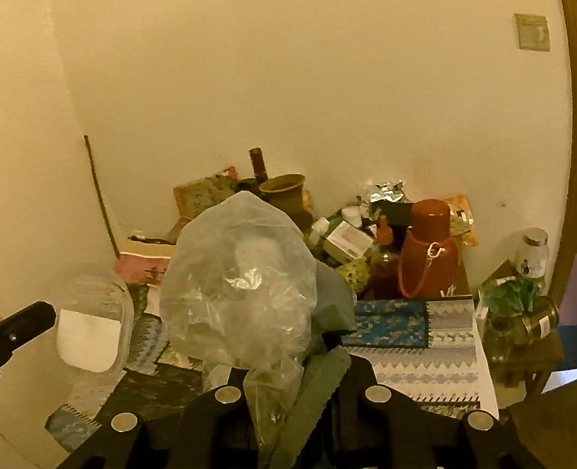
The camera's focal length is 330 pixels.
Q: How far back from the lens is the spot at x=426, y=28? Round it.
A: 58 centimeters
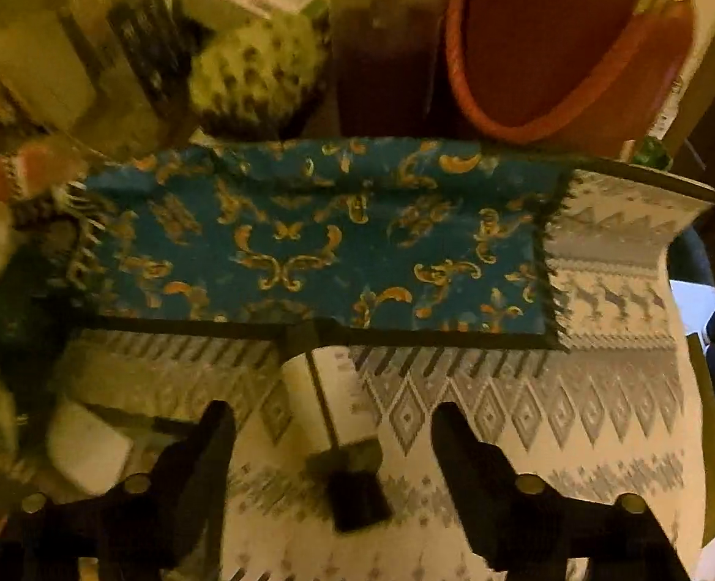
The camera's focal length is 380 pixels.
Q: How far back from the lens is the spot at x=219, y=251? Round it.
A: 17 centimeters
